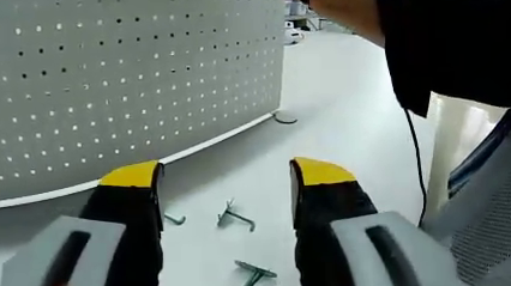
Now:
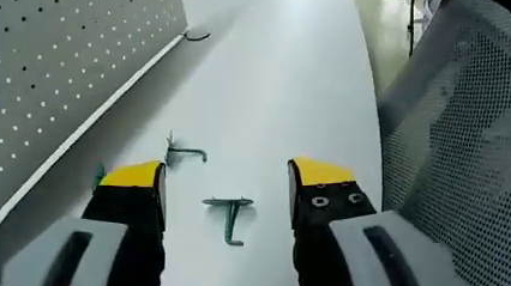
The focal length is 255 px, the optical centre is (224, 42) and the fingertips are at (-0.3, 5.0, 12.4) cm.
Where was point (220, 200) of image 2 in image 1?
[249, 265]
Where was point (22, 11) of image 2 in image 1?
[120, 33]
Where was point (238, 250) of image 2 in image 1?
out of view
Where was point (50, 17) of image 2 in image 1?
[145, 49]
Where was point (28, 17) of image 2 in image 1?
[124, 41]
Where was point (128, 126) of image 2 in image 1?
[193, 181]
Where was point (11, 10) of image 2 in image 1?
[111, 28]
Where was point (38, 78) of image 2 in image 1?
[116, 98]
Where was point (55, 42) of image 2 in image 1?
[142, 73]
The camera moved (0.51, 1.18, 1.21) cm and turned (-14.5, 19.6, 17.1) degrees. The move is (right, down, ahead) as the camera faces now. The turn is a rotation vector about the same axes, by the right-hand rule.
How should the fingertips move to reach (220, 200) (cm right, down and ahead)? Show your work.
Same point in image 1: (249, 265)
Lens distortion: too large to triangulate
Depth: about 18.8 cm
Right of the camera: about -0.3 cm
Down from the camera: about 13.5 cm
From the fingertips = (right, down, depth) - fingertips = (-0.3, 13.5, 18.8) - (-0.3, 5.0, 12.4) = (0.0, 8.5, 6.4) cm
Would the fingertips close on that exact spot? no
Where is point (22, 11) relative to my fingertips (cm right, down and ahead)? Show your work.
Same point in image 1: (120, 33)
Lens distortion: too large to triangulate
Depth: about 21.9 cm
Right of the camera: about -22.9 cm
Down from the camera: about -3.6 cm
From the fingertips = (right, down, depth) - fingertips = (-22.9, -3.6, 21.9) - (-0.3, 5.0, 12.4) = (-22.6, -8.6, 9.5) cm
Would the fingertips close on that exact spot? no
